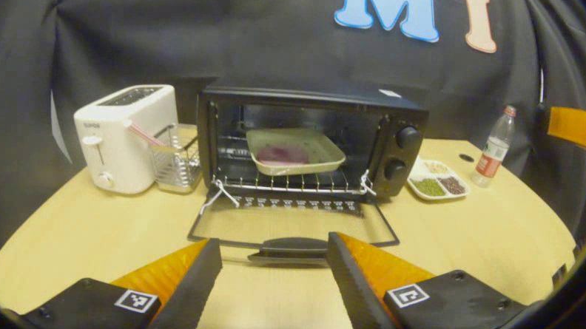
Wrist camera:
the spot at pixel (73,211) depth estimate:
293 mm.
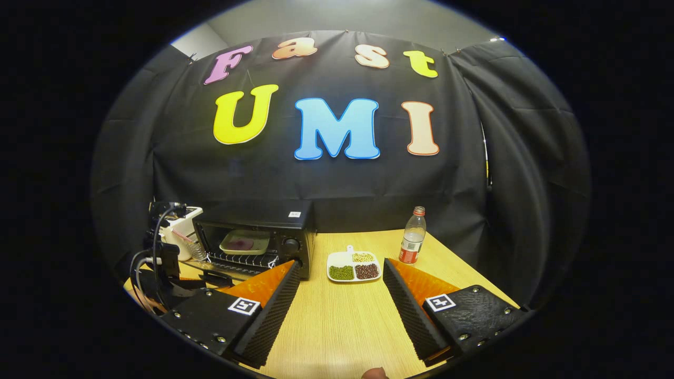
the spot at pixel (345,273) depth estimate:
420 mm.
